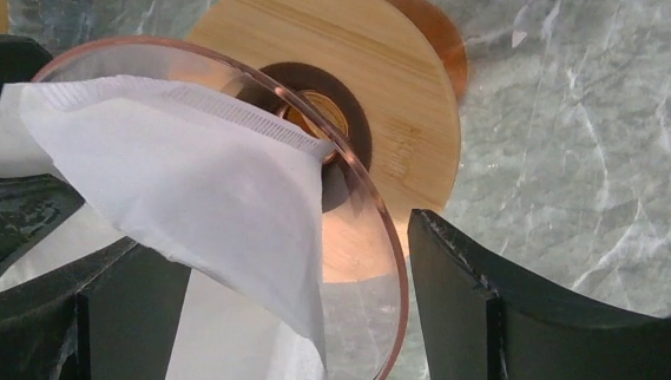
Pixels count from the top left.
depth of the spot at (61, 365): 7.5 centimetres
the spot at (346, 243) depth (from camera): 20.3 centimetres
the spot at (120, 273) camera depth: 9.6 centimetres
larger camera distance the spot at (428, 251) or the spot at (617, 115): the spot at (617, 115)
depth at the spot at (666, 159): 28.0 centimetres
the spot at (343, 35) distance to camera: 17.4 centimetres
